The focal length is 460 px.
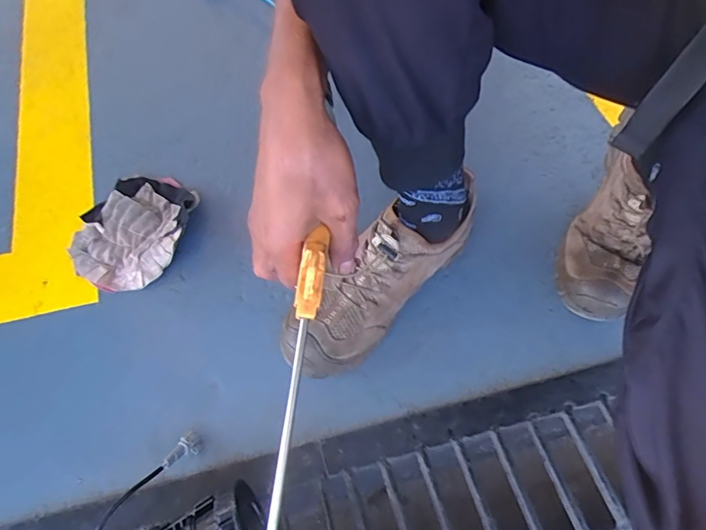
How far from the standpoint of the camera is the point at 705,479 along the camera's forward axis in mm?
262

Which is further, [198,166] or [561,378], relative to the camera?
[198,166]

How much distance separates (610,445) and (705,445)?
360 mm

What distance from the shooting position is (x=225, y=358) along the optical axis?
53.2cm

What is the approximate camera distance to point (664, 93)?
33.8 centimetres

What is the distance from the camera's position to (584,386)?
522 millimetres

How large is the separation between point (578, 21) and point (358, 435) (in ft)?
1.340

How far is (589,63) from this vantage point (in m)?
0.385

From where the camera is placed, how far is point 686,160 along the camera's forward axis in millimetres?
339

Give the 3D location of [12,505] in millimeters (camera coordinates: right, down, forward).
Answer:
(-344, 243, 437)

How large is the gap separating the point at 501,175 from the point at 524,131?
110 mm

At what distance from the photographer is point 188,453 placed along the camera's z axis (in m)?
0.460

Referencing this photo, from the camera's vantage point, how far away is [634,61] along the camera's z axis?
14.54 inches

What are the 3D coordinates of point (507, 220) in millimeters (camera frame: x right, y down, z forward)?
(205, -58, 635)

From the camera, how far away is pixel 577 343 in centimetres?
55.4

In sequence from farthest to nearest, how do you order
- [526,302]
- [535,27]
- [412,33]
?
[526,302]
[535,27]
[412,33]

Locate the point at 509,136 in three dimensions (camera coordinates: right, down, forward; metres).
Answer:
(0.233, -0.190, 0.719)

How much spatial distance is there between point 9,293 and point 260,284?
30.5 centimetres

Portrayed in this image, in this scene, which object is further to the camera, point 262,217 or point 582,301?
point 582,301

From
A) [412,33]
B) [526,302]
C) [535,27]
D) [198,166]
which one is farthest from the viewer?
[198,166]

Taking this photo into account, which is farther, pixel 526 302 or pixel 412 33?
pixel 526 302

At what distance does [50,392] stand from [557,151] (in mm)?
744

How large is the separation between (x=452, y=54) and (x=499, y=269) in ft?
1.160
